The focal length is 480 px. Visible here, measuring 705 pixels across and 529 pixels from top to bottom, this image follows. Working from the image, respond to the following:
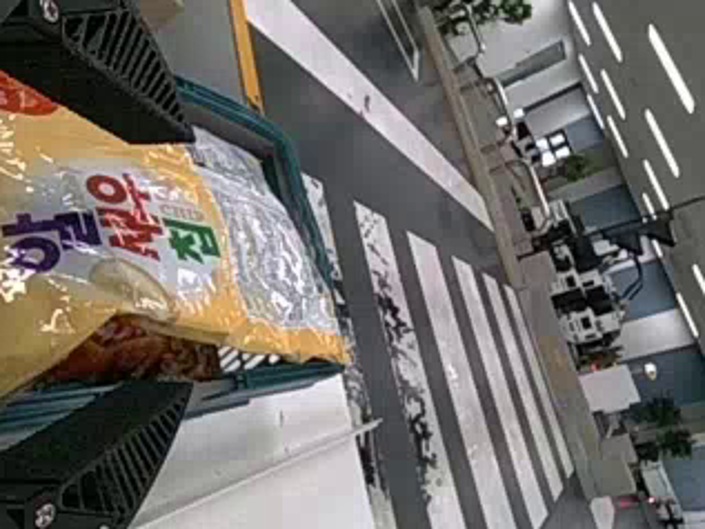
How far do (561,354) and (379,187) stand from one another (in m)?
5.058

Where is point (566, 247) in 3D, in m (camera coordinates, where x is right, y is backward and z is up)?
(3.883, -8.667, 0.305)

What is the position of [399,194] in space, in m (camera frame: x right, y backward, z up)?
(0.346, -3.560, 0.518)

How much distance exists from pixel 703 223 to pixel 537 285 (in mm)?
3072

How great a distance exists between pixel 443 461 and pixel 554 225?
6.973 m

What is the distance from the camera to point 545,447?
15.440ft

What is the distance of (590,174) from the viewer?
13.295m

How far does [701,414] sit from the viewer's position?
11915mm

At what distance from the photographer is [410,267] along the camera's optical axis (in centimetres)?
320.4

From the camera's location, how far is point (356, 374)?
2156 millimetres

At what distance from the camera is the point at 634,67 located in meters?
7.545

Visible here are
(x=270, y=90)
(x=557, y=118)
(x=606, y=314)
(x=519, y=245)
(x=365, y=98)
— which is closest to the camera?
(x=270, y=90)

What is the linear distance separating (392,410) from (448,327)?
1.263 metres

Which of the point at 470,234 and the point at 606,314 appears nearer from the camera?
the point at 470,234

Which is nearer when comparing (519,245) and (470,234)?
(470,234)

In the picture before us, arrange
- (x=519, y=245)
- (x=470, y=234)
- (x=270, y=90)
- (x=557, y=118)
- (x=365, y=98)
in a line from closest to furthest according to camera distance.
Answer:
1. (x=270, y=90)
2. (x=365, y=98)
3. (x=470, y=234)
4. (x=519, y=245)
5. (x=557, y=118)

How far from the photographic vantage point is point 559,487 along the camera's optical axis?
460.2 cm

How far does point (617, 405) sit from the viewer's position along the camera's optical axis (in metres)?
7.692

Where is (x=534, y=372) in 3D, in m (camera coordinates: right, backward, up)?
(2.100, -5.501, -1.243)

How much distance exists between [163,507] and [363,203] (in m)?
2.628

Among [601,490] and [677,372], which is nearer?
[601,490]

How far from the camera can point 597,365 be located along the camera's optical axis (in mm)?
8349

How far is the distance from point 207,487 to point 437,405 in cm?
255.2
